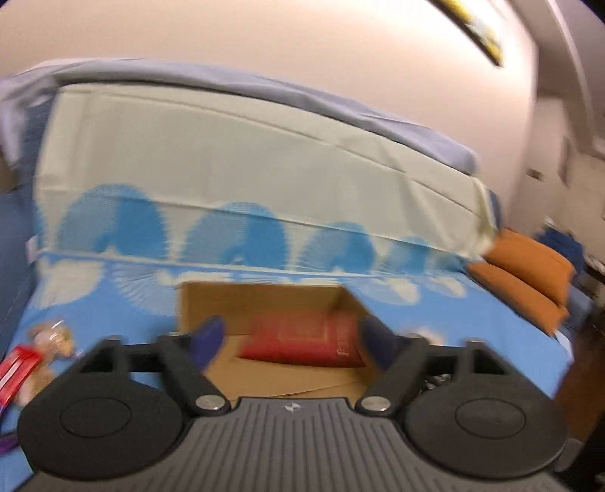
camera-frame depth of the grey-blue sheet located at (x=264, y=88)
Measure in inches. 22.9 inches
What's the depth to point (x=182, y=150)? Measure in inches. 20.9 inches
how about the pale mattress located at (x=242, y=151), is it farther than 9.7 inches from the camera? yes
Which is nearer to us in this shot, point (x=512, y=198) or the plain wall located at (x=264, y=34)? the plain wall located at (x=264, y=34)
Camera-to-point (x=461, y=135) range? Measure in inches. 41.1 inches
